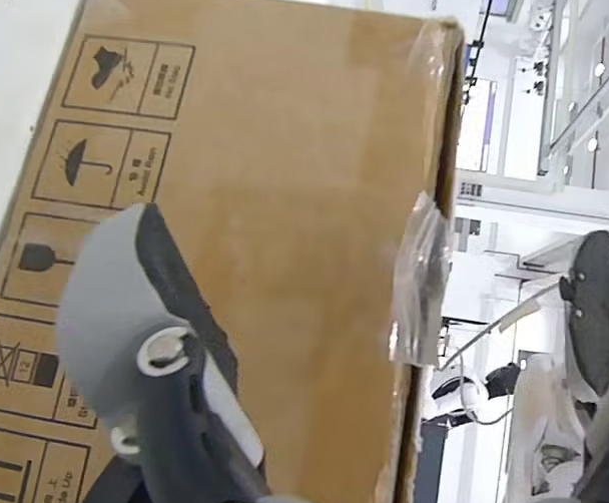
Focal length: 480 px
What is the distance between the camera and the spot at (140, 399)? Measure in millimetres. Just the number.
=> 86
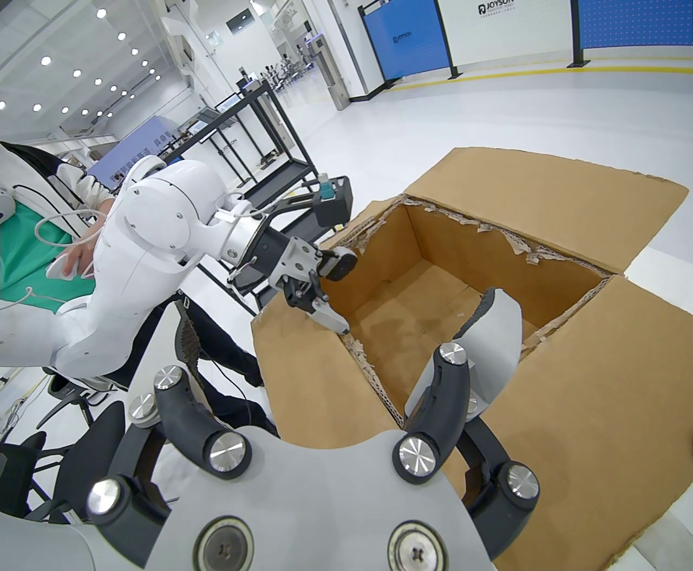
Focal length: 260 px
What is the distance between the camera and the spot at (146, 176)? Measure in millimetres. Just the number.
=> 276
